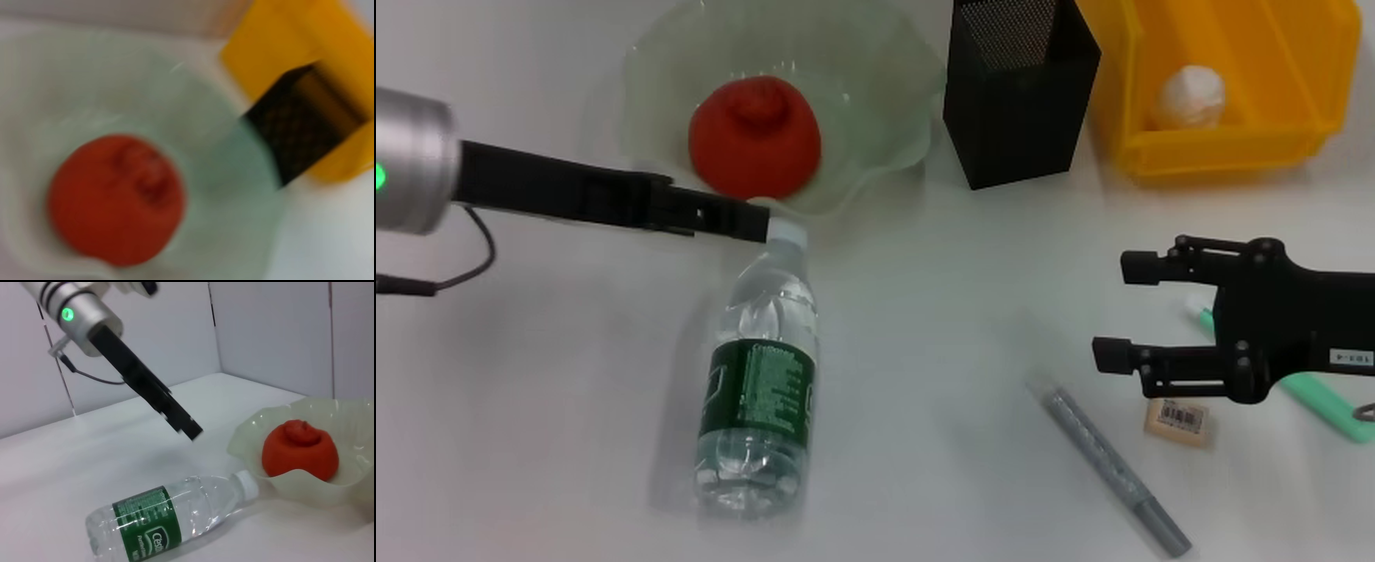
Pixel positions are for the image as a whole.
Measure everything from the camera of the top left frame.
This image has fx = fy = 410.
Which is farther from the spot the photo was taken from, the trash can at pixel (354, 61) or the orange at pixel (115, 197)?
trash can
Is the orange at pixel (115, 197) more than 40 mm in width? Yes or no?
Yes.
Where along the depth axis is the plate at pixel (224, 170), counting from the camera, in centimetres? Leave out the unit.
34.9
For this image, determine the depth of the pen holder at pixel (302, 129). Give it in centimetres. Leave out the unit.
35.5
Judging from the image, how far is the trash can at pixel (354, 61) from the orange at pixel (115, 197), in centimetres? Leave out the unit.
38.8
